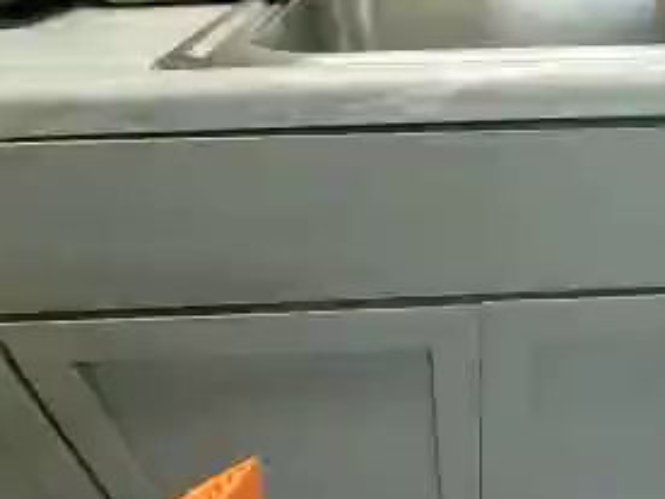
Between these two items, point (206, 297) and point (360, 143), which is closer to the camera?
point (360, 143)

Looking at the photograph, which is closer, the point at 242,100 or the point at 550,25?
the point at 242,100

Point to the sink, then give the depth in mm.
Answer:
(533, 15), 821 mm

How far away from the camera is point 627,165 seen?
0.44 metres

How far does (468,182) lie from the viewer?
0.47m

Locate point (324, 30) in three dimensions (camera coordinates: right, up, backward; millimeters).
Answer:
(-2, 267, -792)

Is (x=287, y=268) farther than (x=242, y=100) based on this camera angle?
Yes

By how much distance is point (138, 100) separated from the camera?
1.582 ft

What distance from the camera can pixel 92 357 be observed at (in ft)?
2.07

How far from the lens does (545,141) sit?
44.3cm

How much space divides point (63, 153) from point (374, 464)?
44.1cm

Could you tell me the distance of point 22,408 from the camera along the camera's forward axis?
0.68 metres

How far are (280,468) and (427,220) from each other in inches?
15.18

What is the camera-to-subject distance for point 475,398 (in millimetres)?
604

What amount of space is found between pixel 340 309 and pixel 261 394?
0.492 feet

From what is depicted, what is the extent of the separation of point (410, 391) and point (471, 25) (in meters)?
0.54

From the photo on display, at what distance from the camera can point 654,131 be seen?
424 millimetres

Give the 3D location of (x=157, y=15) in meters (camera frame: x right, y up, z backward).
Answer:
(-0.165, 0.229, -0.688)
